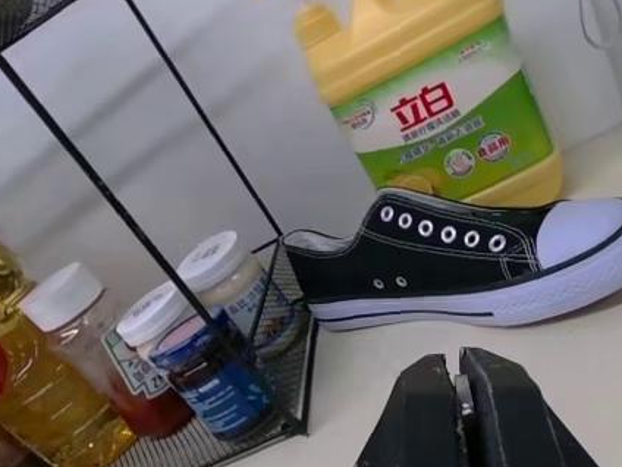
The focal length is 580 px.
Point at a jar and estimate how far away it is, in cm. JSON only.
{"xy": [75, 312], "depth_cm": 41.7}
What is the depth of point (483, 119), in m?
0.42
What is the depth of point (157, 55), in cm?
49.2
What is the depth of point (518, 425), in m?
0.07
